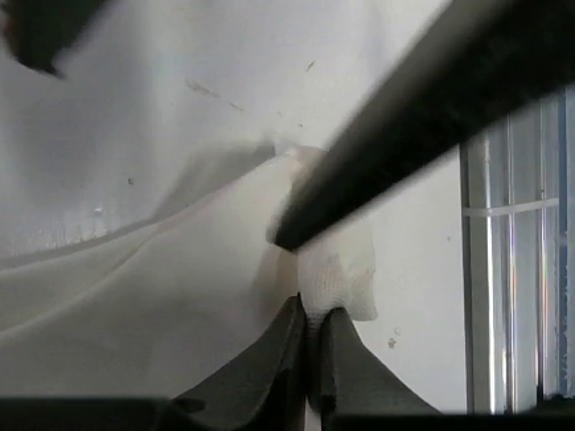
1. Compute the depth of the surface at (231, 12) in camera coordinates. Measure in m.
Approximately 0.156 metres
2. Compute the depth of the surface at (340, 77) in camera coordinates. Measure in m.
Approximately 0.179 metres
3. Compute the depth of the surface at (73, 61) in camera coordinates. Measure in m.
Approximately 0.132 metres
